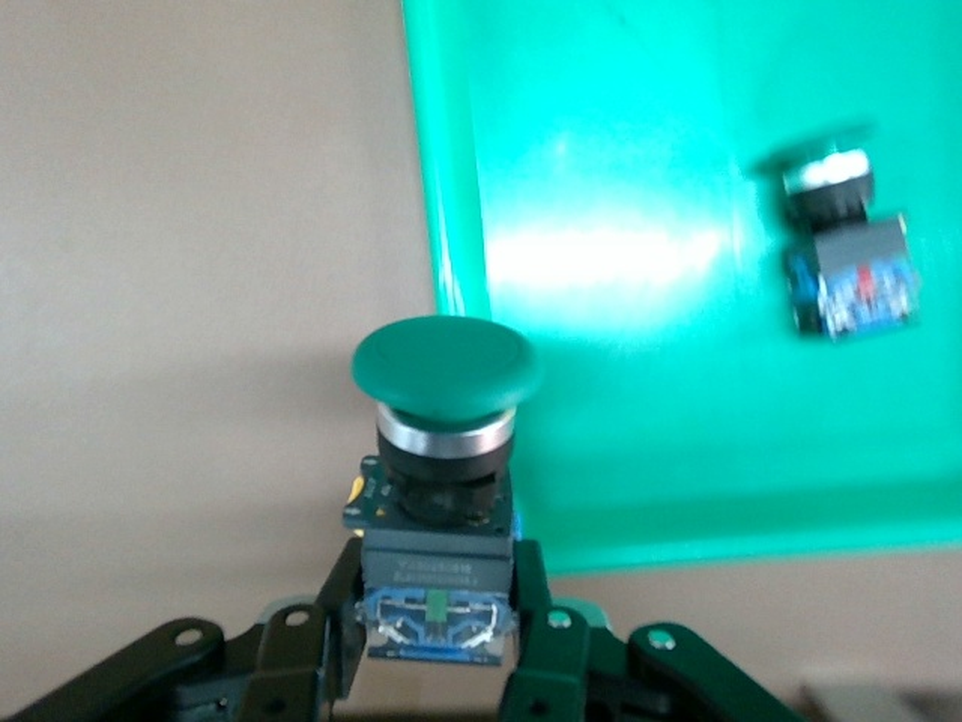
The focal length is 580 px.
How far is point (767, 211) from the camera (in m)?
0.246
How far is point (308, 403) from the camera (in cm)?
26.5
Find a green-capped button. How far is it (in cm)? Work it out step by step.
Position in the image: (448, 369)
Endpoints: (352, 369), (540, 369)
Span in pixels = 540 − 352 = 188 px
Actual span ≈ 4.0 cm
Distance from the camera = focal length × actual span ÷ span in pixels = 580 × 4.0 ÷ 188 = 12.3 cm
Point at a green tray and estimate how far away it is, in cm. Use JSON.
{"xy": [595, 136], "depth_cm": 24.7}
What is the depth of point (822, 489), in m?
0.252
